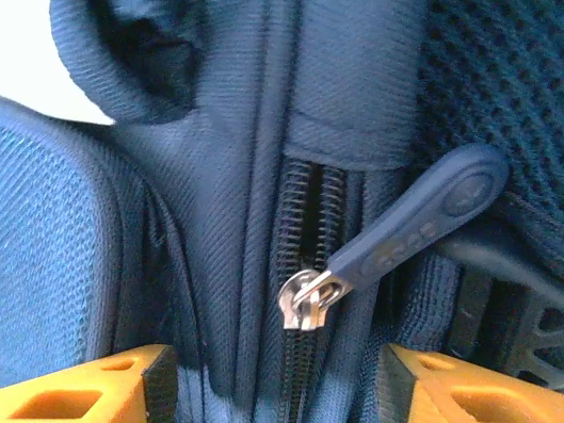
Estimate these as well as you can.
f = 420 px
The camera is separated from the spot at (363, 303) by 3.4 in.
Along the camera's viewing axis, the spot at (222, 329) is 3.5 in out.
The spot at (431, 339) appears at a camera distance of 3.5 in.
